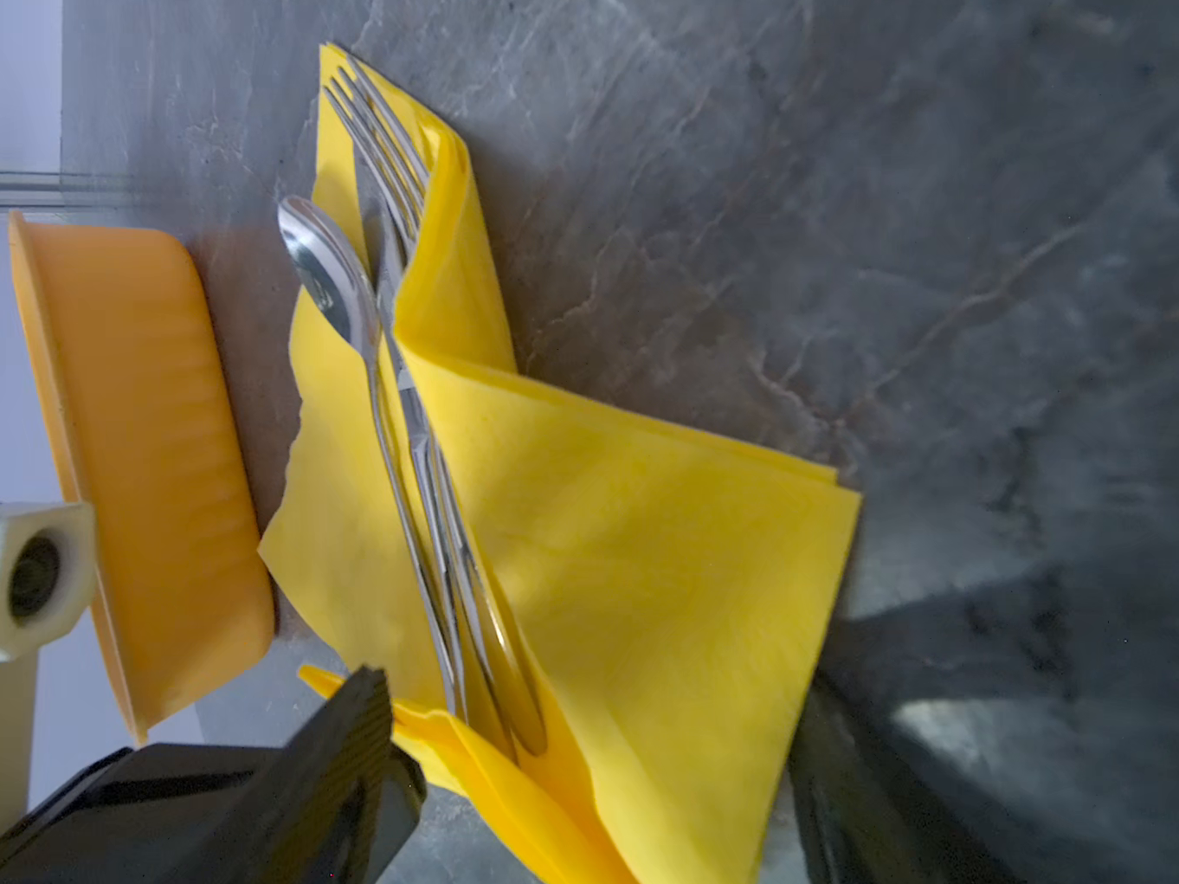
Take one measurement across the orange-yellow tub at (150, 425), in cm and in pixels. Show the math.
Actual size ≈ 21.3 cm
Opposite edges: (93, 226), (204, 695)
Size in pixels = √((204 − 93)² + (695 − 226)²) = 482 px
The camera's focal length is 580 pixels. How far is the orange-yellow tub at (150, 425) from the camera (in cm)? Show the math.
Depth = focal length × actual size ÷ size in pixels = 580 × 21.3 ÷ 482 = 25.6 cm
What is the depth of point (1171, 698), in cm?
6.4
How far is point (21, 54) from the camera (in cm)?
50.8
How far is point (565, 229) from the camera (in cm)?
11.6
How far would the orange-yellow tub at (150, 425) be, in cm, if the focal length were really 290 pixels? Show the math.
Depth = focal length × actual size ÷ size in pixels = 290 × 21.3 ÷ 482 = 12.8 cm
